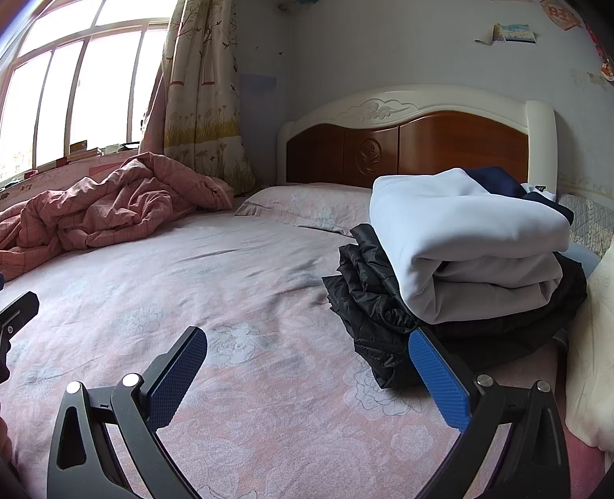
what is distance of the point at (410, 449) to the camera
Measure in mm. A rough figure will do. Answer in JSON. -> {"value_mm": 105}
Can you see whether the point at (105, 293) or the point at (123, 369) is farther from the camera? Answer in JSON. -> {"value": "point at (105, 293)"}
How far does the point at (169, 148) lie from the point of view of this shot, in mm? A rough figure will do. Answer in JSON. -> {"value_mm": 1003}
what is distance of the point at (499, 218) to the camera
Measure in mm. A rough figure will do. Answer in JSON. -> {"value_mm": 117}
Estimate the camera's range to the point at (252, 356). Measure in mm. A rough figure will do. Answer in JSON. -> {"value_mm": 202}
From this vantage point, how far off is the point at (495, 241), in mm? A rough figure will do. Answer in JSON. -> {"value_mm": 112}
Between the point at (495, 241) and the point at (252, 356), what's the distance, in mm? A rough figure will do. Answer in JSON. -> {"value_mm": 213}
